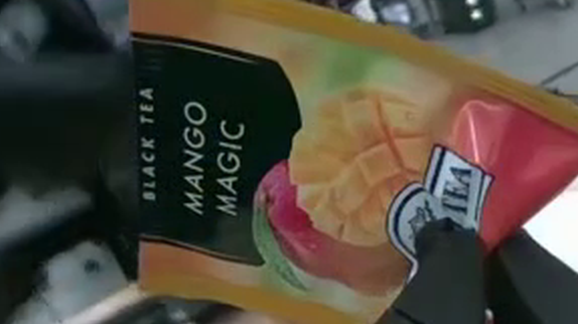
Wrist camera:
The distance separating the mango black-tea sachet near (x=315, y=184) and the point at (x=369, y=141) is roughly 1.3 cm.
Relative to the camera, the mango black-tea sachet near (x=315, y=184) sits at a depth of 11.4 cm.
The estimated depth of the point at (x=419, y=131) from the camera is 10.4 cm.
